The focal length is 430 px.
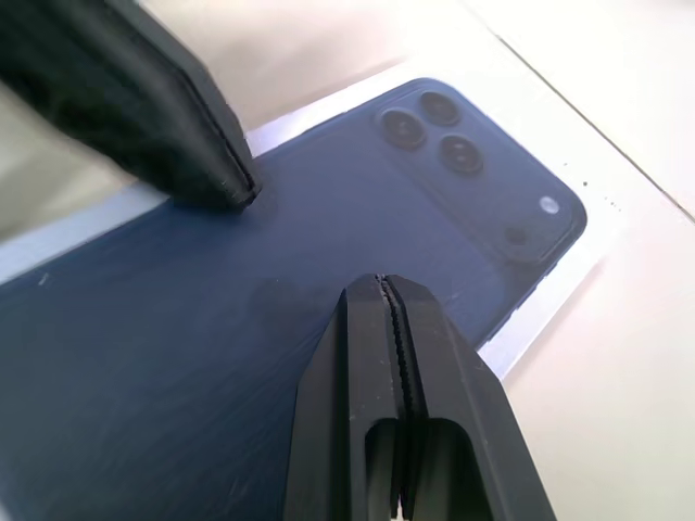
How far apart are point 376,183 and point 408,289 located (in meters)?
0.045

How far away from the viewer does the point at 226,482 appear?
0.077 meters

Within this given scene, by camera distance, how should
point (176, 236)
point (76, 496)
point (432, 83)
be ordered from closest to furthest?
point (76, 496), point (176, 236), point (432, 83)

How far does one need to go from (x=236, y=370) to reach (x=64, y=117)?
0.065 meters

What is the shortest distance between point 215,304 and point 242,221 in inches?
0.86

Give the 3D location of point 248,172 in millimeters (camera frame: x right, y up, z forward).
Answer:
(-23, 21, 104)

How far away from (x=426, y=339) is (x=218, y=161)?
6.2 cm

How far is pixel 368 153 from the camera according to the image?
0.130 meters

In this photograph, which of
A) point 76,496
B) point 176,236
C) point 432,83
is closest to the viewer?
point 76,496

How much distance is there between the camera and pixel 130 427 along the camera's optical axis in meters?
0.078

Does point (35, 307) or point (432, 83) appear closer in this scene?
point (35, 307)

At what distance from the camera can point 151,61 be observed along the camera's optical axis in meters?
0.083

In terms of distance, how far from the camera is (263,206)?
10.7 centimetres

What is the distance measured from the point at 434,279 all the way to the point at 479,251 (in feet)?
0.070

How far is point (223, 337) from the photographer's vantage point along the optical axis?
0.299ft

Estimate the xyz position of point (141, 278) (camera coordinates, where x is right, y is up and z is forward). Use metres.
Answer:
(-0.043, -0.004, 0.092)

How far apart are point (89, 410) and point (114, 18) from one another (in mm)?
73

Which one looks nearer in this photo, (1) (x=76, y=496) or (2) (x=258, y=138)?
(1) (x=76, y=496)

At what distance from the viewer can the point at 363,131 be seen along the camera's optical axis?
13.4 cm

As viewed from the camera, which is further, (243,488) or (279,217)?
(279,217)

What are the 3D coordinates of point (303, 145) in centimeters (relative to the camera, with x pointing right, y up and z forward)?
(-1.1, 3.4, 12.7)

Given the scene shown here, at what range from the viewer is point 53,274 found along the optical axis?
0.088 m

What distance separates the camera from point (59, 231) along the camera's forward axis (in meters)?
0.095
